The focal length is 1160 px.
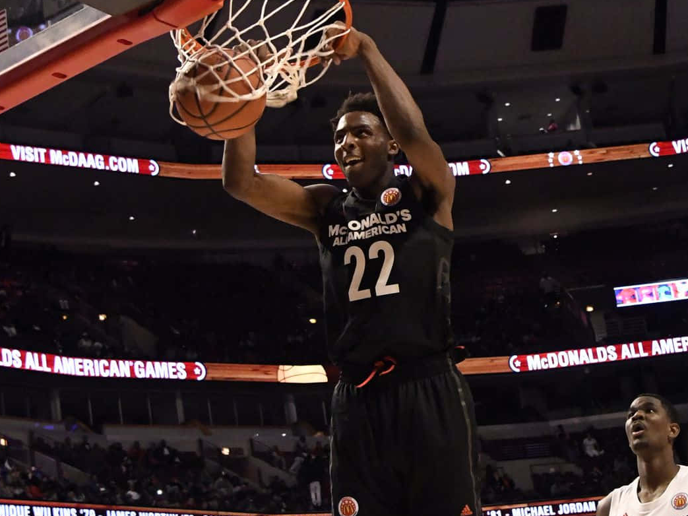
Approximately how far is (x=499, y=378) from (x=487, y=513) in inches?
211

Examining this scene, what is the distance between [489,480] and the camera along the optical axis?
28.4 meters

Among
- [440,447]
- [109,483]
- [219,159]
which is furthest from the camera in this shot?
[219,159]

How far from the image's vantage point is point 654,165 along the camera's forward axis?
3134 centimetres

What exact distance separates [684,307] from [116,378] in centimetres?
1591

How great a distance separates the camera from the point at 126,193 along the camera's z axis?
2892 centimetres

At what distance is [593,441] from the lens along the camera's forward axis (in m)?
29.8

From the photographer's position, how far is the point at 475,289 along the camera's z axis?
32.9m

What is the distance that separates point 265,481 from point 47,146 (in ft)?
30.4

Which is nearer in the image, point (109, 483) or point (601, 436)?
point (109, 483)

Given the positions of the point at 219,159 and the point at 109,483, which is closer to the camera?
the point at 109,483

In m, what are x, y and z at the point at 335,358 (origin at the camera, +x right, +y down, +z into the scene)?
(-0.03, 0.32, 3.67)

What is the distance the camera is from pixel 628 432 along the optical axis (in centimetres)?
463

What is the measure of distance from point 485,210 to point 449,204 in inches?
1182

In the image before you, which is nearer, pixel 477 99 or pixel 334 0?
pixel 334 0

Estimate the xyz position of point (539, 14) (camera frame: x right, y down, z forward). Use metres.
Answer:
(4.84, -6.01, 28.78)

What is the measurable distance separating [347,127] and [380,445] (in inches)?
40.0

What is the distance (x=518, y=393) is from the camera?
3279 cm

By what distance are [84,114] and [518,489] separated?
14.2 metres

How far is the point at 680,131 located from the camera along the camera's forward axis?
101 ft

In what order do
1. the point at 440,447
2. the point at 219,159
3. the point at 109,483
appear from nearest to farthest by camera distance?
the point at 440,447 < the point at 109,483 < the point at 219,159

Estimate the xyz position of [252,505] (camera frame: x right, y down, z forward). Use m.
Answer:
(-2.01, 5.43, 25.40)

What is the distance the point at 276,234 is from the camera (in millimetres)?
32823
